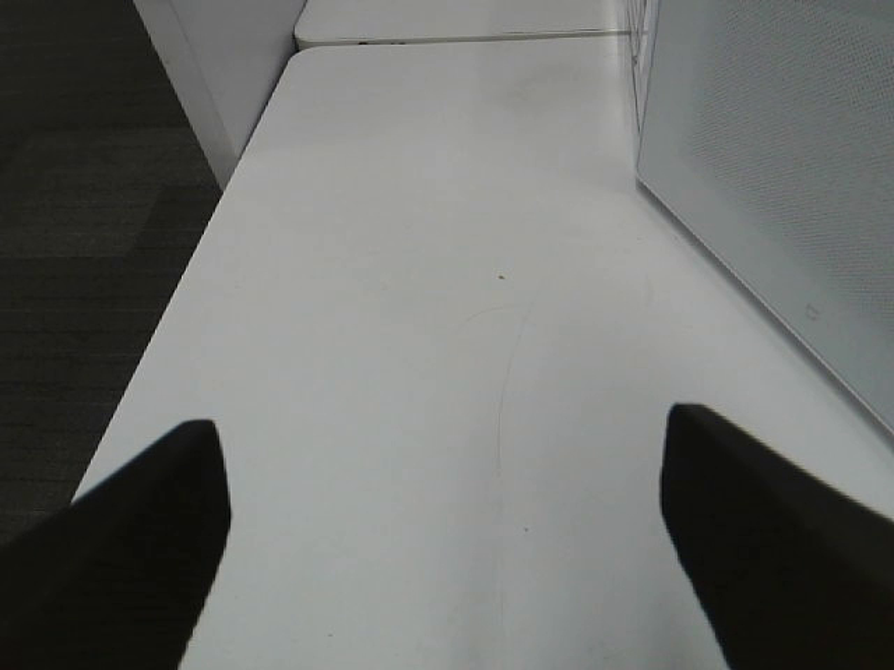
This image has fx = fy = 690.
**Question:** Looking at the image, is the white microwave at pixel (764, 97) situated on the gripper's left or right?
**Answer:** Right.

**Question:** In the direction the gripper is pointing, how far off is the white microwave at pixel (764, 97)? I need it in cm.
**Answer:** 28.2 cm.

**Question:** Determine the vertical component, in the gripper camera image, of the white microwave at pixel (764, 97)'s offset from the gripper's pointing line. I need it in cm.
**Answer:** Up by 4.4 cm.

